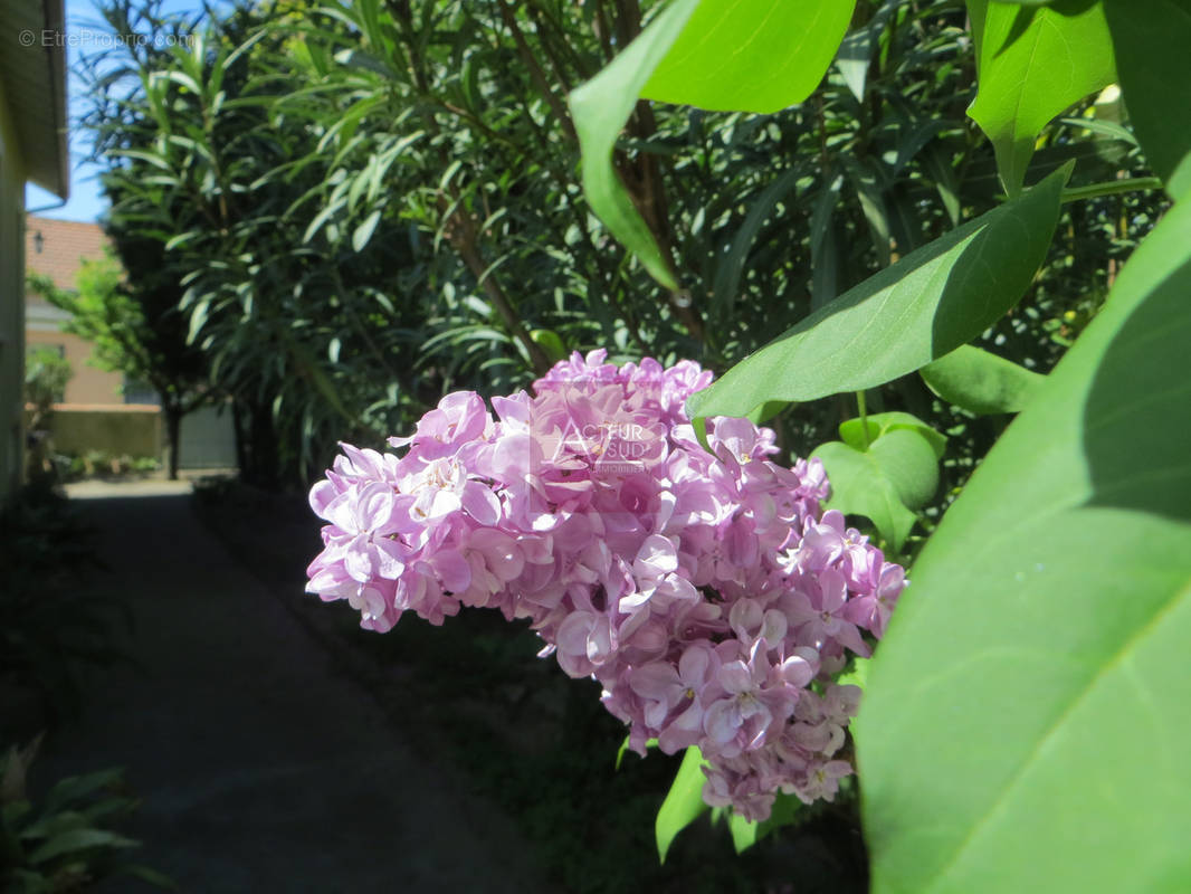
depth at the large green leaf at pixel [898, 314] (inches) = 10
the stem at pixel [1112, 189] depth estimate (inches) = 10
